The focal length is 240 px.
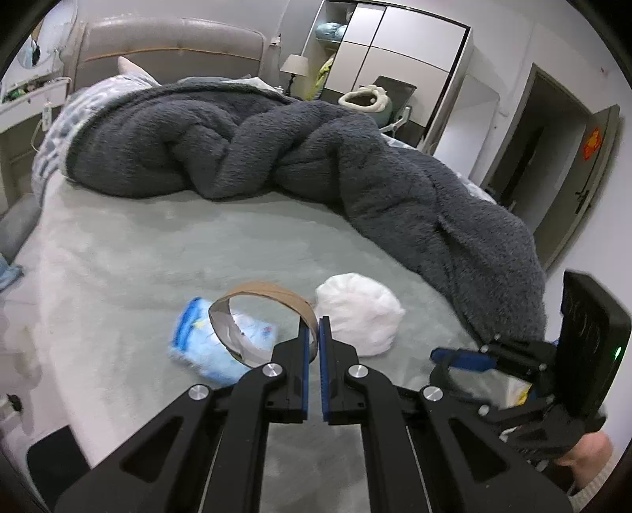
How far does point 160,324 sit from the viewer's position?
0.165 meters

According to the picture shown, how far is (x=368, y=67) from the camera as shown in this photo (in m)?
1.639

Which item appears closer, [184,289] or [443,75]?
[184,289]

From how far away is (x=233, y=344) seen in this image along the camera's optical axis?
137 millimetres

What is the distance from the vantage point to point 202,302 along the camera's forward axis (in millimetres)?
176

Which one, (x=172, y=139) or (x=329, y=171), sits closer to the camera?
(x=172, y=139)

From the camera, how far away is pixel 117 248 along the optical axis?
20.4 centimetres

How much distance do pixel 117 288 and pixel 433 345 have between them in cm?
33.1

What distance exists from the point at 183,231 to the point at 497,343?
0.354 m

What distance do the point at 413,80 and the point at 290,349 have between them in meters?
2.240

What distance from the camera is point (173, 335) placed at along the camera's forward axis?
148 mm

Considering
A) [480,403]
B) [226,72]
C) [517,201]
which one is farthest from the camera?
[517,201]

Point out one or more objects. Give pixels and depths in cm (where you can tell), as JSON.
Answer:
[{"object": "dark grey fleece blanket", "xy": [316, 158], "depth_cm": 32.6}, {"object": "door", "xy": [593, 158]}, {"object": "brown cardboard ring", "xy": [261, 294]}, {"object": "wardrobe", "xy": [395, 51]}, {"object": "white crumpled wad", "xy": [360, 316], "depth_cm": 17.9}, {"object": "grey bed sheet", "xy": [158, 245], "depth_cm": 22.8}]

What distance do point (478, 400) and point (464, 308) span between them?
177 millimetres

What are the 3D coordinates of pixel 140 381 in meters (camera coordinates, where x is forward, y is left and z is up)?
(0.127, 0.126, -0.087)

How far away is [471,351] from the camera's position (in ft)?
0.523

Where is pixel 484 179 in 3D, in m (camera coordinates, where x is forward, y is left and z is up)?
(1.909, -1.718, 0.825)

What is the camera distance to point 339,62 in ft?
5.819
